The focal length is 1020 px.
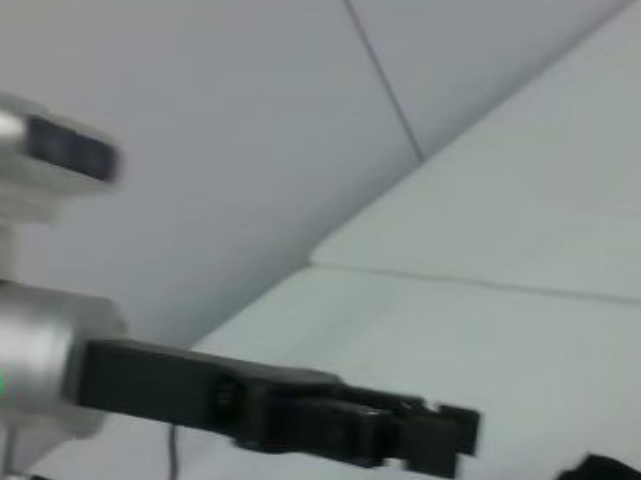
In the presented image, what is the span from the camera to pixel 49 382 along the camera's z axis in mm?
381

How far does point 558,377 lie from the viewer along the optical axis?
0.56 metres

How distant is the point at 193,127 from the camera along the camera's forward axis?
90.9 centimetres

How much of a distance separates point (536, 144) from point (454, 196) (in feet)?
0.29

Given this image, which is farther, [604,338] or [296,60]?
[296,60]

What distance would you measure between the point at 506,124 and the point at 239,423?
66.4 cm

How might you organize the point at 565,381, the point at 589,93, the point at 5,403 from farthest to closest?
1. the point at 589,93
2. the point at 565,381
3. the point at 5,403

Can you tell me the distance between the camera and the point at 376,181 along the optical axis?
1001 millimetres

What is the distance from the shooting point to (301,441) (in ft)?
1.21

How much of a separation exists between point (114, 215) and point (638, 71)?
0.48m

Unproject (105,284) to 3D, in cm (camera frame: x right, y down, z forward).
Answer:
(-18.6, 3.9, 89.0)

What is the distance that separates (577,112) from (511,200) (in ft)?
0.49

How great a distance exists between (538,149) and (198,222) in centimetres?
30.5

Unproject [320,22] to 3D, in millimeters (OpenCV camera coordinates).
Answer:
(0, -199, 952)

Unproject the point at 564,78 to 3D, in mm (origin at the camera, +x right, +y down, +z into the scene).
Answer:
(239, -158, 1015)

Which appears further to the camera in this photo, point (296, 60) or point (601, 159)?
point (296, 60)

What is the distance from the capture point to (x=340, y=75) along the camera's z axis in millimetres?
968

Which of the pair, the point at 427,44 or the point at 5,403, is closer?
the point at 5,403

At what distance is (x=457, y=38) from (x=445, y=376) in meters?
0.50

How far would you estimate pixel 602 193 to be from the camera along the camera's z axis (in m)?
0.74

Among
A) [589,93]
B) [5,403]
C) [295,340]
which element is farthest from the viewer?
[589,93]

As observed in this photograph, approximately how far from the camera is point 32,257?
0.86 meters

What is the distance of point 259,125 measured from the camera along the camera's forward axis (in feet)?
3.08
